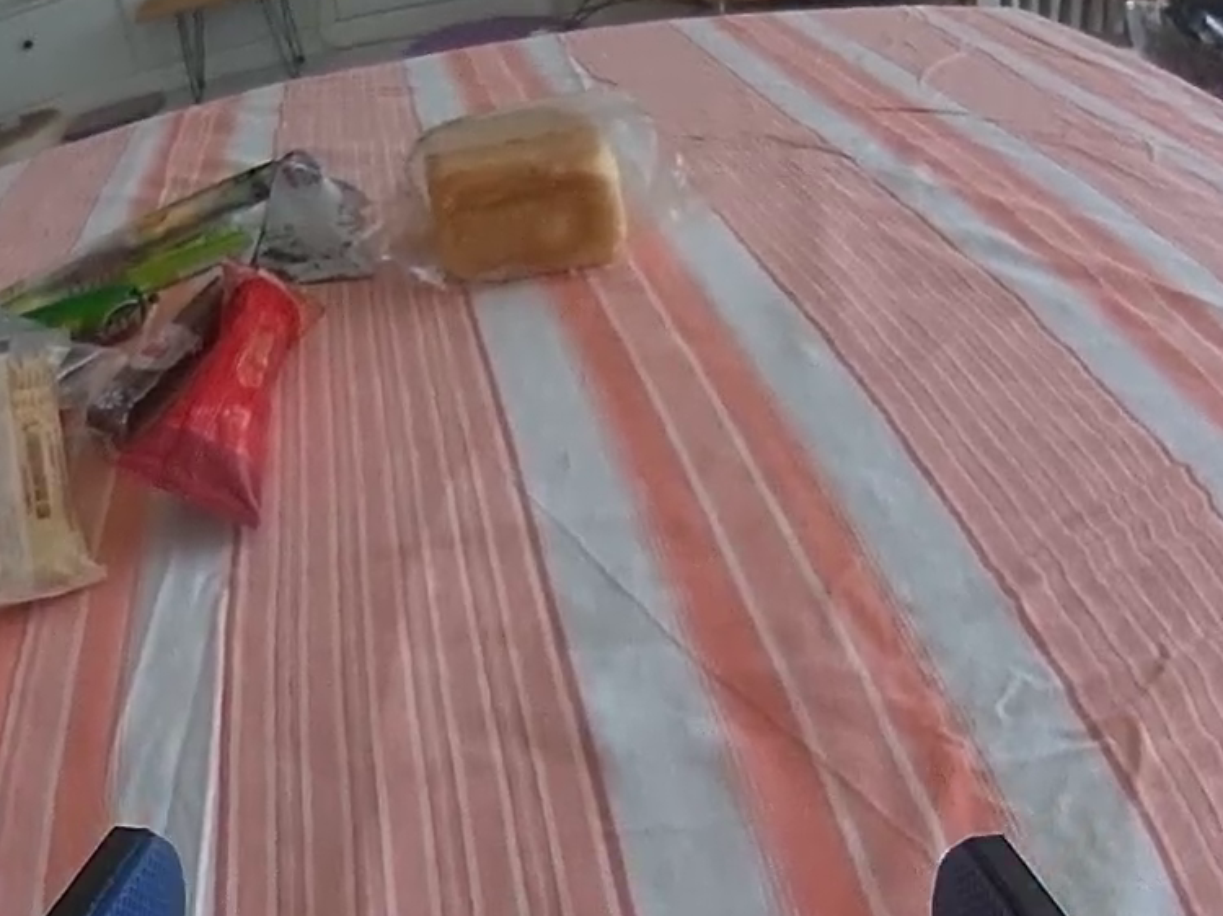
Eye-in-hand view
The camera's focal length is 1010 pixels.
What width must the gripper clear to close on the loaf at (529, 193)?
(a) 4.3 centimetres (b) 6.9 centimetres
b
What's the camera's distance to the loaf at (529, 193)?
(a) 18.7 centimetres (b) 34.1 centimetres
b
